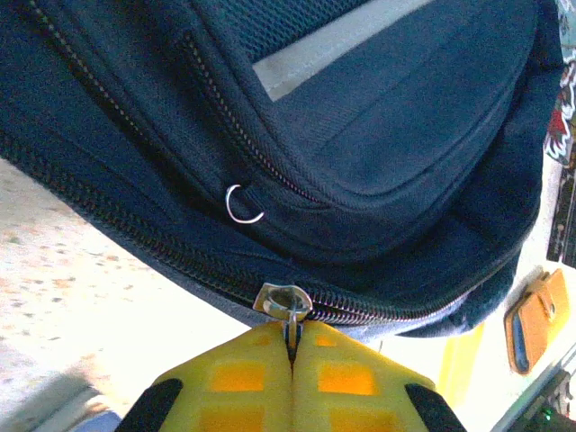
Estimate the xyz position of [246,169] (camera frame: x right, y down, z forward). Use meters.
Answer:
(-0.015, -0.017, 0.127)

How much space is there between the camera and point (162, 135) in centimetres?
11.1

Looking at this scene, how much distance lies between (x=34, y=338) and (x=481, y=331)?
1.120ft

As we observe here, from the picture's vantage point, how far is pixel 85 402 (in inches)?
5.19

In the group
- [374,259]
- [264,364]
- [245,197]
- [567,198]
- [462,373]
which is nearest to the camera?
[264,364]

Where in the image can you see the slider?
(282,299)

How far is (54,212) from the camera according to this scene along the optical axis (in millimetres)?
130

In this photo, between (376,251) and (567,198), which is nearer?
(376,251)

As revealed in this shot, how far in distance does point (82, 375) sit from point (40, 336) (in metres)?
0.023

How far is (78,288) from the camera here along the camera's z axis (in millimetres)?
137

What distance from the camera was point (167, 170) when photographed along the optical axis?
118mm

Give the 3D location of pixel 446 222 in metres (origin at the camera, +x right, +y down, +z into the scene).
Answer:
(0.097, 0.004, 0.212)

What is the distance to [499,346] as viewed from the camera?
35.4 cm

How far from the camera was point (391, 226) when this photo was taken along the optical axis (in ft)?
0.608

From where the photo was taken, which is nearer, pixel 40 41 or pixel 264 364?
pixel 264 364

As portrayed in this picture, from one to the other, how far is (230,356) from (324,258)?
0.094m

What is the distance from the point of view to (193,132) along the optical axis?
0.375 ft

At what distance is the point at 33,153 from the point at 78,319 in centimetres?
7.4
